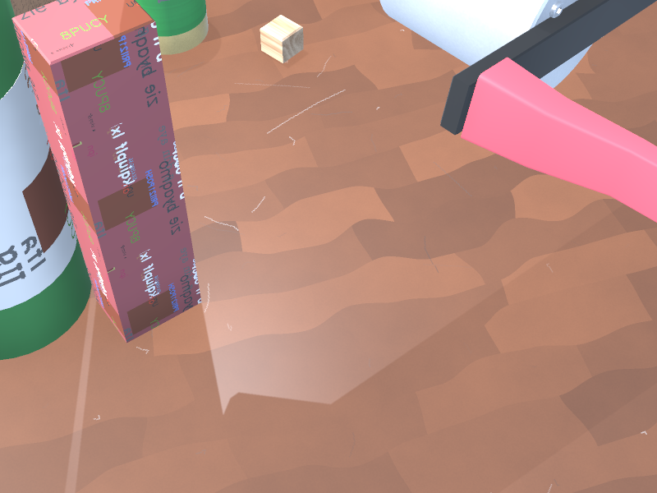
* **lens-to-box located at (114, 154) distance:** 42.0 cm.
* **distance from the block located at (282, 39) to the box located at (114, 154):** 24.4 cm.
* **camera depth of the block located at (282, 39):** 63.7 cm.
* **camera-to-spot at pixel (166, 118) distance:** 42.4 cm.
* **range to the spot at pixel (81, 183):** 42.1 cm.
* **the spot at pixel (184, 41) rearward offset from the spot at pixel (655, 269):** 10.9 cm.
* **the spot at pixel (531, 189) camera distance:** 58.1 cm.
